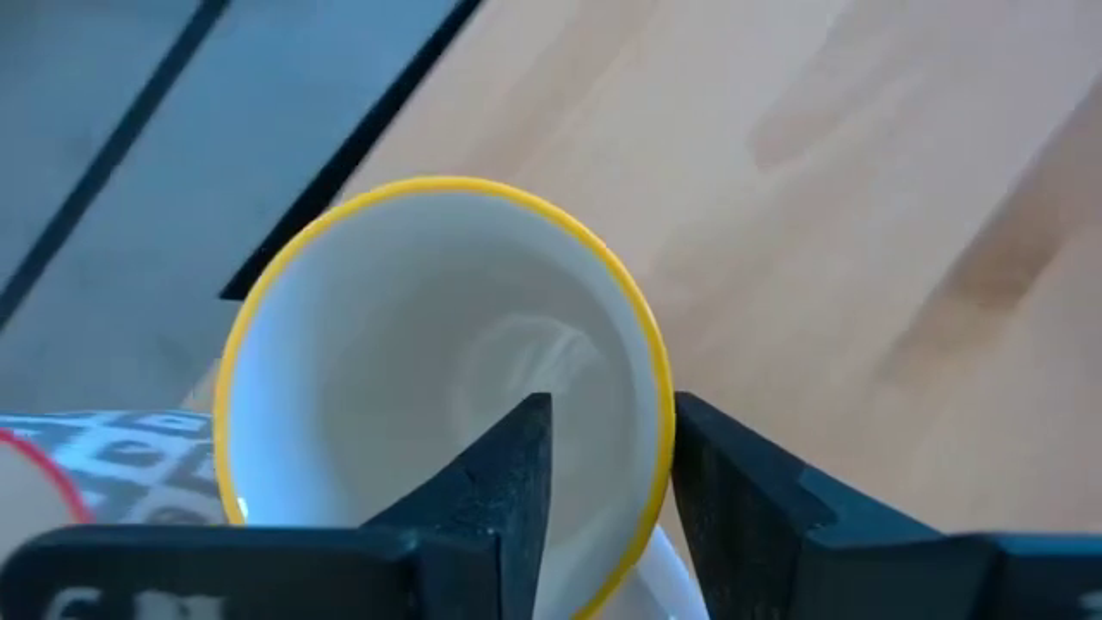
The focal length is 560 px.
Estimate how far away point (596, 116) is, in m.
0.210
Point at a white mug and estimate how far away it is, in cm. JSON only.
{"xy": [445, 302], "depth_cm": 12.3}
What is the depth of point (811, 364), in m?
0.190
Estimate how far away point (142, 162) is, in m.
1.300
